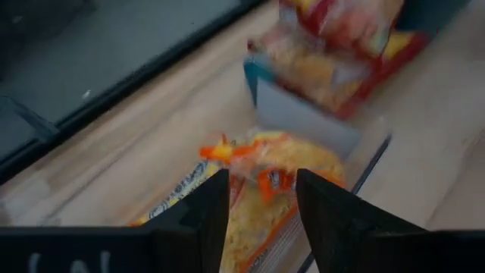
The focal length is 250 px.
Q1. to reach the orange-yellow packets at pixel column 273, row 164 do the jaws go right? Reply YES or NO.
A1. YES

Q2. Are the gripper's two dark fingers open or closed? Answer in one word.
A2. Open

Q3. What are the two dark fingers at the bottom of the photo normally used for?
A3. They are used to grasp and hold objects.

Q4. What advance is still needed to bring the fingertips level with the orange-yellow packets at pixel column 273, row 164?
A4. approximately 7.2 centimetres

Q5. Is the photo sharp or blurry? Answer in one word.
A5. Blurry

